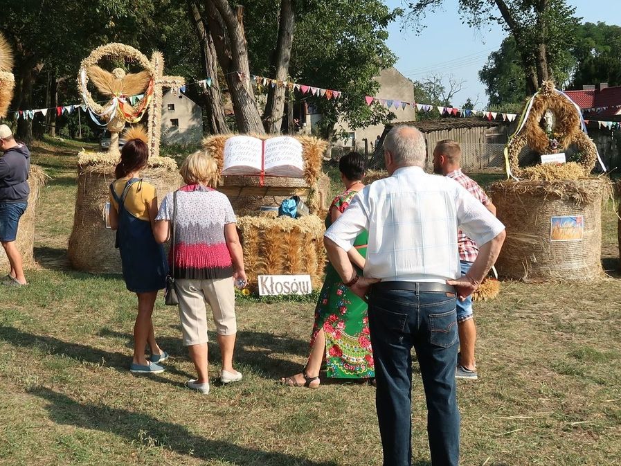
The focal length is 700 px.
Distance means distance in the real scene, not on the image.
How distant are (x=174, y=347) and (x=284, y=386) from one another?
1307 millimetres

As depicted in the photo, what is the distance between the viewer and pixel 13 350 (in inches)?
216

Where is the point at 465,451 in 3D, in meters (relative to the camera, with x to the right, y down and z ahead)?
(0.84, 1.18, 3.76)

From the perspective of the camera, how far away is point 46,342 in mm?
5736

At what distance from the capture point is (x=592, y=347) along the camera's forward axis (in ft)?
18.6

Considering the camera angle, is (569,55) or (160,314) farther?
(569,55)

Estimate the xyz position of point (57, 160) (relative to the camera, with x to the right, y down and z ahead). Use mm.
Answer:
(-8820, -2531, 24560)

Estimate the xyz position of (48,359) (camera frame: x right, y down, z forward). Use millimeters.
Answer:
(-1957, 943, 5278)

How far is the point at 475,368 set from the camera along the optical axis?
4.98 meters

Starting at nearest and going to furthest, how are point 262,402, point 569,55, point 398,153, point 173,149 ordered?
point 398,153
point 262,402
point 569,55
point 173,149

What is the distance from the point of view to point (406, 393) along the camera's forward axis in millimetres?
3072

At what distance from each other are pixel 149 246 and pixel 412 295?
254cm

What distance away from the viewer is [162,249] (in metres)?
4.98

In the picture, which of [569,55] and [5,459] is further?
[569,55]

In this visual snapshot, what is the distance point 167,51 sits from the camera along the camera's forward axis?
1124 inches

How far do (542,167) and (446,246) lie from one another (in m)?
5.72

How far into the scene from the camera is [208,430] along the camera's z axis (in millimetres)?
4079

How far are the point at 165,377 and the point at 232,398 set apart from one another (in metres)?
0.66

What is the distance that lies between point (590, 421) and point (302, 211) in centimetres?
467

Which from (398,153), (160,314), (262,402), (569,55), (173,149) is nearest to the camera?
(398,153)

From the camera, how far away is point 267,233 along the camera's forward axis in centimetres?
750

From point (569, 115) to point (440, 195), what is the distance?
627cm

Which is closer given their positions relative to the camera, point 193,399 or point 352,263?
point 352,263
